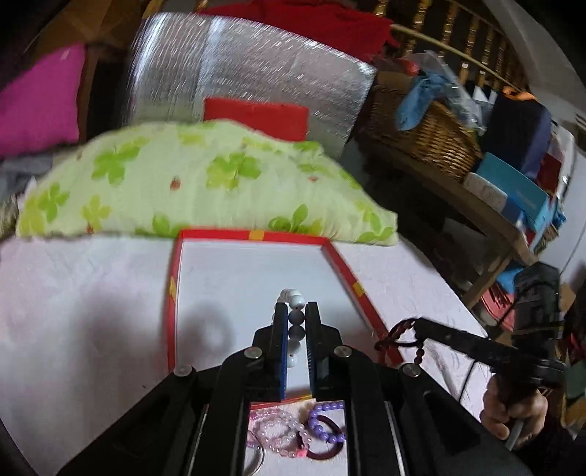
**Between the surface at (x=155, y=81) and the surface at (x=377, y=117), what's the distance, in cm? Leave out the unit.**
87.5

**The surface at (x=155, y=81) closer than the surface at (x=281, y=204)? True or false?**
false

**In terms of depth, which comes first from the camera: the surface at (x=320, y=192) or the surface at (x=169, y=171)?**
surface at (x=169, y=171)

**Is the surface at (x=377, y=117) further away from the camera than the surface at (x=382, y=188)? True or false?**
false

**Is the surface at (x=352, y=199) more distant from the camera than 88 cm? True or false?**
false

